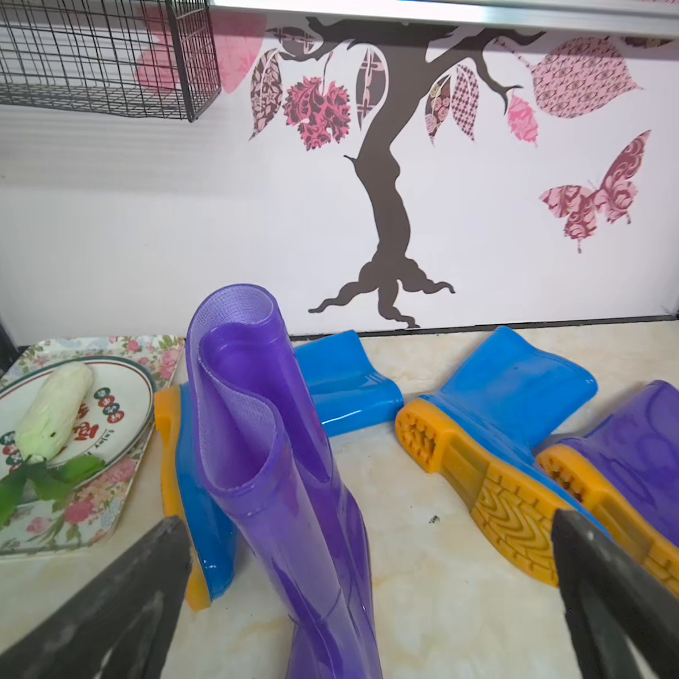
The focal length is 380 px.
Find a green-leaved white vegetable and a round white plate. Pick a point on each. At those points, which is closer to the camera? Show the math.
Green-leaved white vegetable: pixel (44, 430), depth ≈ 40.6 cm
Round white plate: pixel (116, 408), depth ≈ 47.3 cm
Comparison: 40.6 < 47.3
Answer: green-leaved white vegetable
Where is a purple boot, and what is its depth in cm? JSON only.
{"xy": [660, 472], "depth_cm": 40.0}
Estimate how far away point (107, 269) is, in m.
0.552
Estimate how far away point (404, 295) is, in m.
0.655
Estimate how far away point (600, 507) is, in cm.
36.8
